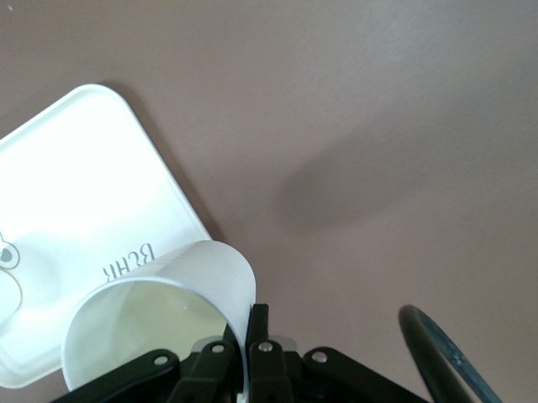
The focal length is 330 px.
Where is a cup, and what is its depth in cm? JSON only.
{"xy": [178, 301], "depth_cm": 20.7}
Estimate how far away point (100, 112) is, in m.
0.285
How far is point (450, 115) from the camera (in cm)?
27.3
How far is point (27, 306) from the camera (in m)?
0.343
